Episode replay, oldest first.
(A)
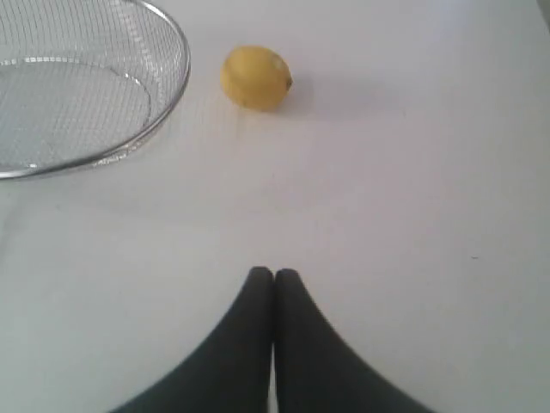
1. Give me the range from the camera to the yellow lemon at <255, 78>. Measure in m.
0.379
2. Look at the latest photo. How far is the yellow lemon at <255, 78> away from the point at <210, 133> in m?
0.065
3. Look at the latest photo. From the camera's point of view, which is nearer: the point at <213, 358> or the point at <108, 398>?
point at <213, 358>
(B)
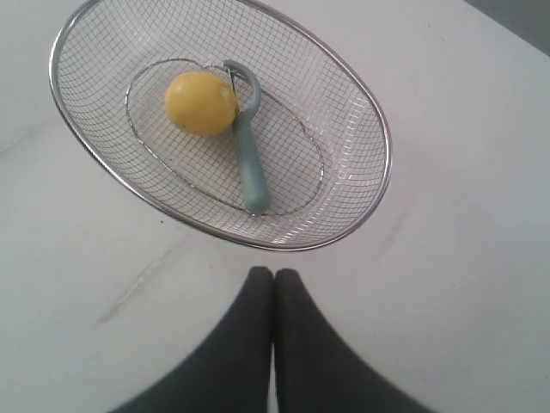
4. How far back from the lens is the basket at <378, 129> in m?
0.379
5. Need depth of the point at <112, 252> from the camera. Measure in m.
0.373
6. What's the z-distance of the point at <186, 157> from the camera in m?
0.408
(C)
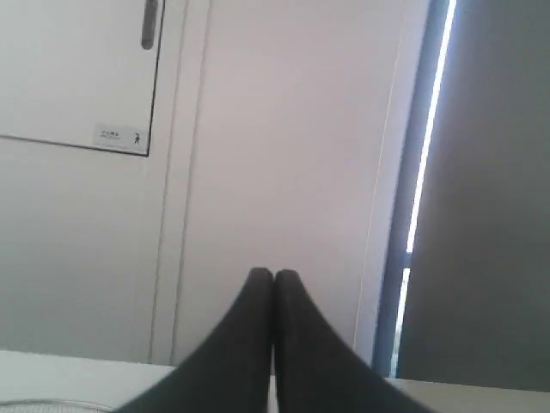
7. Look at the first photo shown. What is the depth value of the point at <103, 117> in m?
0.406
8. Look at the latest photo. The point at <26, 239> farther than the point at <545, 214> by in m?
0.149
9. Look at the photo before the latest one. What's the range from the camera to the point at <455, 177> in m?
0.435
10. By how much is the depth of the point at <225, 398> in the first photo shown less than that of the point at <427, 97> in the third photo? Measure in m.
0.975
